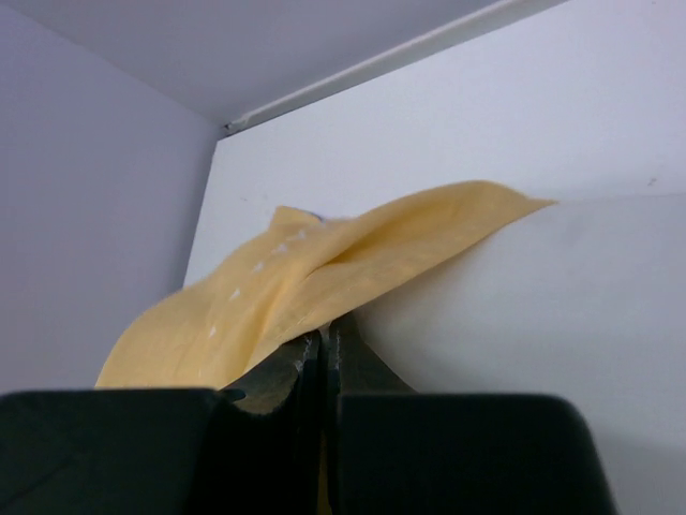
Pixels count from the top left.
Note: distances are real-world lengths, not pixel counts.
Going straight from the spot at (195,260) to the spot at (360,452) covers 0.725 m.
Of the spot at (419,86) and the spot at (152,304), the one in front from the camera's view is the spot at (419,86).
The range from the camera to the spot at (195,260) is 0.711 m.
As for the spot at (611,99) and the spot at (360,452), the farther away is the spot at (611,99).
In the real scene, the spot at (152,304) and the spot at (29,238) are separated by 0.198 m, point to point.
